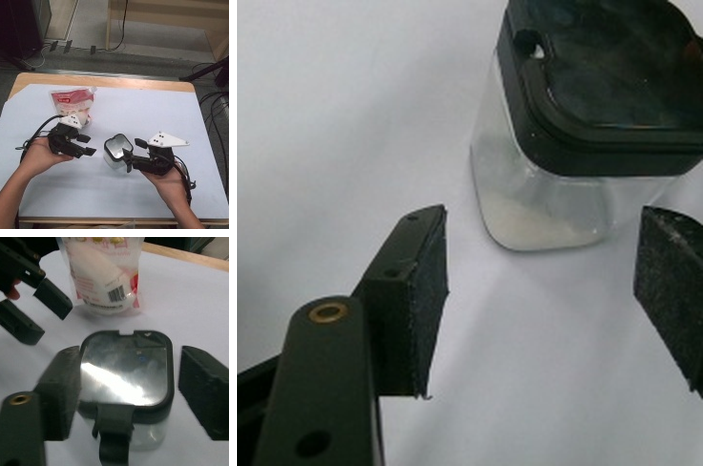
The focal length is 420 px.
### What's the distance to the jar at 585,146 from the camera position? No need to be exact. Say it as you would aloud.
One hundred twenty-five millimetres.

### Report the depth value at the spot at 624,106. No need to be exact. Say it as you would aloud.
One hundred thirty millimetres.

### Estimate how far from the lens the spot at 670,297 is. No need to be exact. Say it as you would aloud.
Eighty-six millimetres.

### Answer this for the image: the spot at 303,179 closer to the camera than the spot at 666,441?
Nope.

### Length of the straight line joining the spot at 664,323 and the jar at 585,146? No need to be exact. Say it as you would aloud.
Fifty-nine millimetres.

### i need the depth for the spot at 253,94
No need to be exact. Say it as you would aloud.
Two hundred fifteen millimetres.

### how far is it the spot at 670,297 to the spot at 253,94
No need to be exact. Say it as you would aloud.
Two hundred thirteen millimetres.

